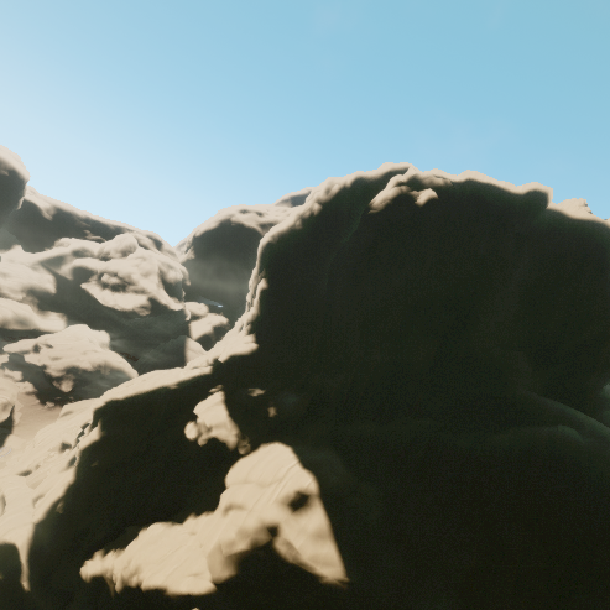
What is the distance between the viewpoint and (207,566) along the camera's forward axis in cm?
2316

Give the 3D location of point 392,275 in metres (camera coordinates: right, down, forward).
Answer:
(6.92, -2.34, 31.63)

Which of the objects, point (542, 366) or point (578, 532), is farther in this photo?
point (542, 366)

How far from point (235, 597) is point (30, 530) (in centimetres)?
1887

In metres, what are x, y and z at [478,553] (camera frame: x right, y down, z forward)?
(11.08, 15.94, 25.61)

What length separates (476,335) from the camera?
107 feet

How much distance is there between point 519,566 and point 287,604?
14826mm

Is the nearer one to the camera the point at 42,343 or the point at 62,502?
the point at 62,502

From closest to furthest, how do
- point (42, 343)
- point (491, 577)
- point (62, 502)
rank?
point (491, 577), point (62, 502), point (42, 343)

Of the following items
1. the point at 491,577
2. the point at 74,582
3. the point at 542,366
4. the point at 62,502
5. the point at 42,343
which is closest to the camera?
the point at 491,577

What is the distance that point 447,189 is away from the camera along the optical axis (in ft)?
104

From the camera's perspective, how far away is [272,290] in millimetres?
35123

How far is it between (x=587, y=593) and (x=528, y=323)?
19454 millimetres

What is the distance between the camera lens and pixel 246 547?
23087 mm

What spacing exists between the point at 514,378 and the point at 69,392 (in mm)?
60157

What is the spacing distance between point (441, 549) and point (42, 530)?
29.8 metres

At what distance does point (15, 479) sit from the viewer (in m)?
36.2

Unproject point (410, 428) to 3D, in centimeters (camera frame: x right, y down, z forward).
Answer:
(810, 956, 3079)

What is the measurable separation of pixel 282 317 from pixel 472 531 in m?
21.0

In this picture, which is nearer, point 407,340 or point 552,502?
point 552,502

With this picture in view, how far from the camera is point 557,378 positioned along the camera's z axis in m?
35.8

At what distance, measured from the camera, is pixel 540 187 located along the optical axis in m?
33.1

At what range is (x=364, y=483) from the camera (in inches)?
1068
